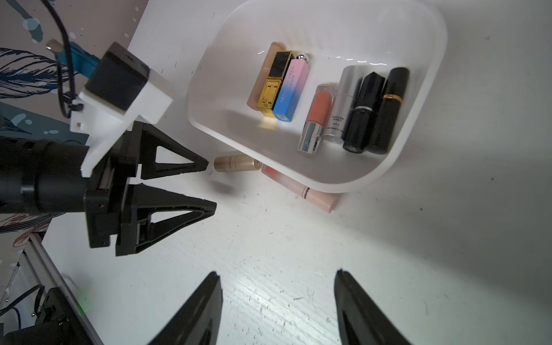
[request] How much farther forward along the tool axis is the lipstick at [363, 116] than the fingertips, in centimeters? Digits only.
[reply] 13.4
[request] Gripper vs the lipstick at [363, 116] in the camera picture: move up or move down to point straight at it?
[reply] up
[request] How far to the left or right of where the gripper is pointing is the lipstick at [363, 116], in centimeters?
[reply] 8.6 to the right
